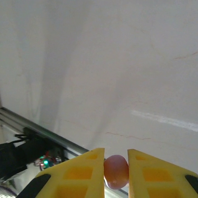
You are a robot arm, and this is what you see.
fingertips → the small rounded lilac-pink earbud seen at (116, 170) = 1.1 cm
